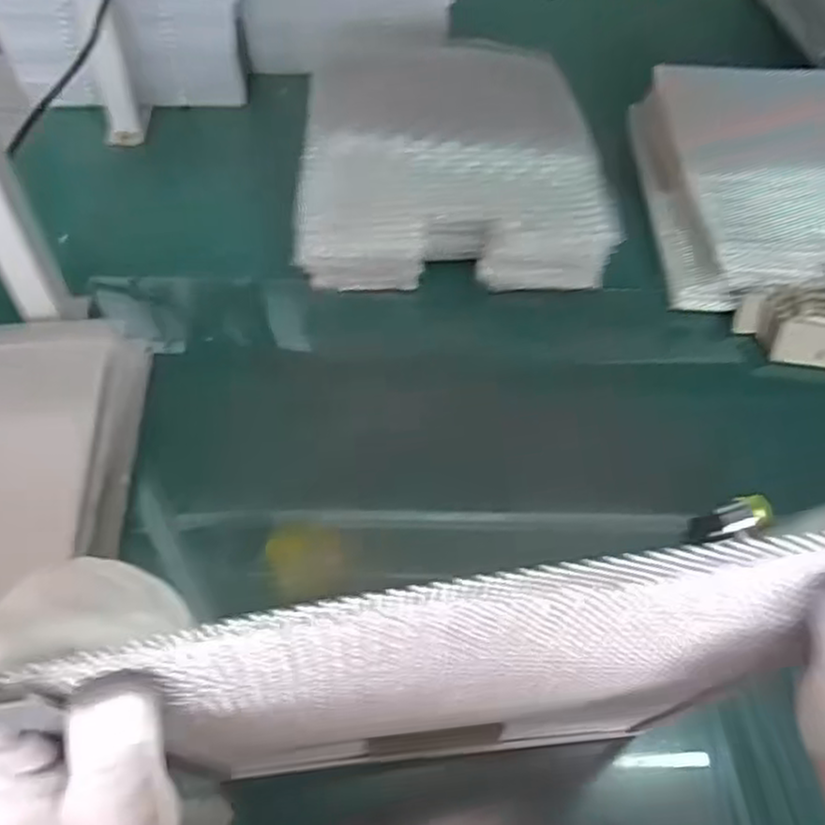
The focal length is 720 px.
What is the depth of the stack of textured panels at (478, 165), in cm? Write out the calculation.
Endpoints: (294, 217), (620, 217)
True size ≈ 33.1 cm
Size in the image = 620 - 294 = 326 px
Distance = focal length · true size / size in the image = 720 · 33.1 / 326 = 73.1 cm
